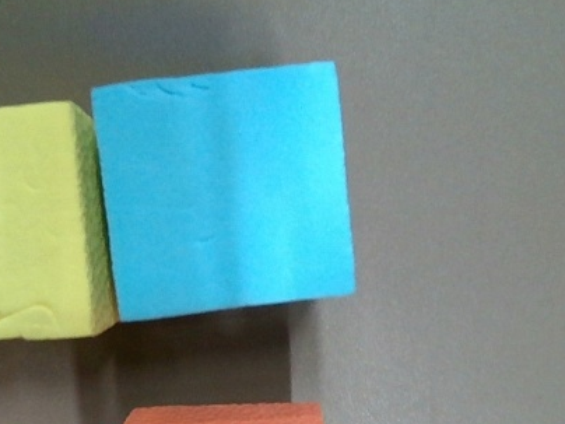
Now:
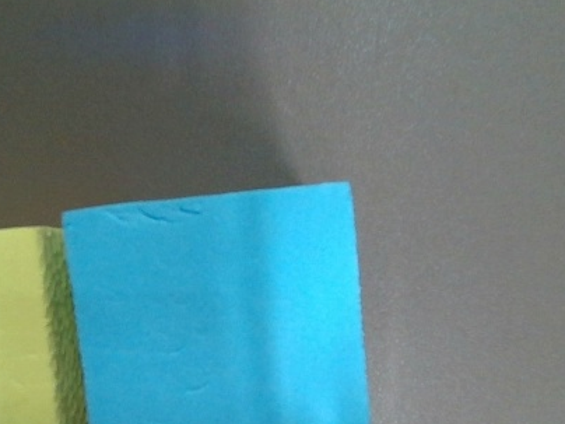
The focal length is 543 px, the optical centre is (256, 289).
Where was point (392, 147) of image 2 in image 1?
[378, 67]
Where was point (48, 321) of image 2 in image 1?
[79, 182]
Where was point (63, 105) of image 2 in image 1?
[84, 29]
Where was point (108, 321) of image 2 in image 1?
[130, 181]
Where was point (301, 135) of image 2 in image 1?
[296, 55]
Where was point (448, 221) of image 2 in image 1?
[429, 134]
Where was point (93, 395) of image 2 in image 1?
[117, 245]
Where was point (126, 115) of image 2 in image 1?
[140, 37]
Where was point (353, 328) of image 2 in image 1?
[338, 187]
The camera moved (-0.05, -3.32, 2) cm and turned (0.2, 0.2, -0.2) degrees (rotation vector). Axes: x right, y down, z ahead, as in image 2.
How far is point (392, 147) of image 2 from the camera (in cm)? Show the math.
In image 1: (378, 67)
Lens distortion: small
Corrected for the turn = (378, 67) rotated by (-0.2, -0.2, 0.2) degrees = (377, 70)
Shift in y = 70 − 147 = -77 px
Pixels from centre = 70 − 289 = -219 px
Depth = (focal length × move down − pixels from centre × move ahead) / shift = (543 × (-3.32) − (-219) × 2) / (-77) = (-1802.76 − (-438)) / (-77) = -1364.76 / (-77) = 17.7 cm
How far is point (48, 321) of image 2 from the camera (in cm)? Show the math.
In image 1: (79, 182)
Lens distortion: small
Corrected for the turn = (79, 182) rotated by (-0.2, -0.2, 0.2) degrees = (77, 183)
Shift in y = 183 − 321 = -138 px
Pixels from centre = 183 − 289 = -106 px
Depth = (focal length × move down − pixels from centre × move ahead) / shift = (543 × (-3.32) − (-106) × 2) / (-138) = (-1802.76 − (-212)) / (-138) = -1590.76 / (-138) = 11.5 cm
